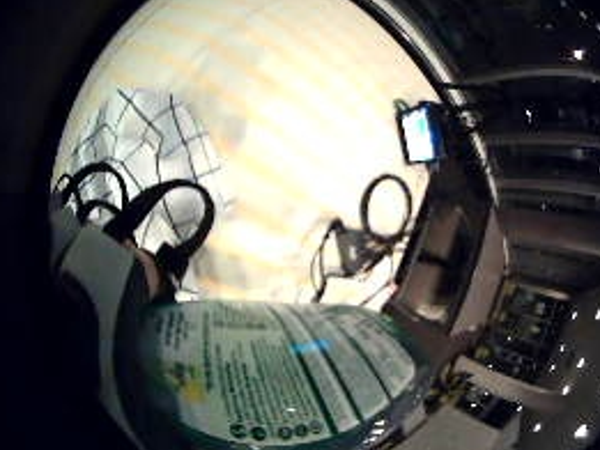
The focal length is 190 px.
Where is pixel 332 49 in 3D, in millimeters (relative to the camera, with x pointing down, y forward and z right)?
(-355, 267, 39)

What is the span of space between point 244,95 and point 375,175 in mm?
280

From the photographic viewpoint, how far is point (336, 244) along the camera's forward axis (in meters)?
0.34

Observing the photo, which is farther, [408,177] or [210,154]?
[408,177]

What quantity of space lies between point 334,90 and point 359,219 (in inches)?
9.92

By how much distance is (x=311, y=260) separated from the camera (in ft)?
1.08

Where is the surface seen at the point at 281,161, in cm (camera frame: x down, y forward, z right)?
(-9.8, 28.7, -3.2)

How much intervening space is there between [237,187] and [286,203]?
8.0 cm

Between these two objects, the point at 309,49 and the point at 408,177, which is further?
the point at 408,177

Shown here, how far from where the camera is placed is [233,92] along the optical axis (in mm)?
244

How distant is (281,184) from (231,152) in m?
0.09

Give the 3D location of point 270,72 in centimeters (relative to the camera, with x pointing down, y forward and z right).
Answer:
(-25.6, 25.3, -6.8)

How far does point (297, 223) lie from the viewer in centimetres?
31.1

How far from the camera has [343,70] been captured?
0.28 meters

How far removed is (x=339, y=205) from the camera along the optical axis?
32.5cm

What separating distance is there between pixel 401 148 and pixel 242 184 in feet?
1.07

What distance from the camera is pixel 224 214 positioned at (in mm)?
275

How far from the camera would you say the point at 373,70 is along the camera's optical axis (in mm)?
293

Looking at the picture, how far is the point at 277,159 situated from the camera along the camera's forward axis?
285 millimetres

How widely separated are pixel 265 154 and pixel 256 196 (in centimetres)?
6.5
